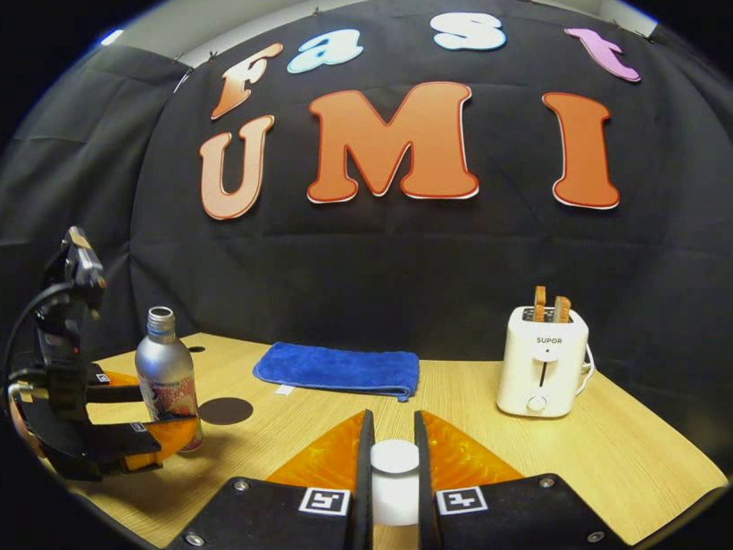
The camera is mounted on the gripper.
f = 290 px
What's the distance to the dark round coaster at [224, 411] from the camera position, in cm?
36.6
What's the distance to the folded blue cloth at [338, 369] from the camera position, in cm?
53.1
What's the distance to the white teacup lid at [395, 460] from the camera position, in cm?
9.5
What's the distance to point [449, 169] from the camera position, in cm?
49.5
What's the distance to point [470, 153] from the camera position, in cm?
47.4
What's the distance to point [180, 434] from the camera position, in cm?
18.9
